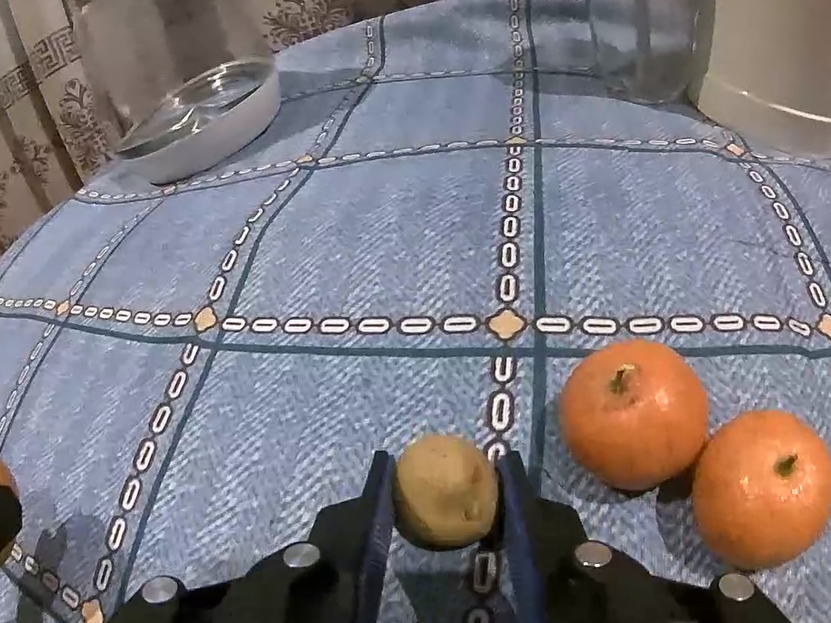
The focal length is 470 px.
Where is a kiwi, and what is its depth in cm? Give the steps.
Location: (445, 481)
Edges: (446, 435), (446, 549)
Apparent span = 549 - 435 = 114 px
True span ≈ 2.8 cm
Depth = focal length * true span / apparent span = 470 * 2.8 / 114 = 11.5 cm
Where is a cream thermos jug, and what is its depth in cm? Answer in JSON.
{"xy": [792, 92], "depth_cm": 19.1}
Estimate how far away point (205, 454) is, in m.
0.15
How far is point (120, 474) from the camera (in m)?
0.15
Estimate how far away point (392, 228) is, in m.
0.20
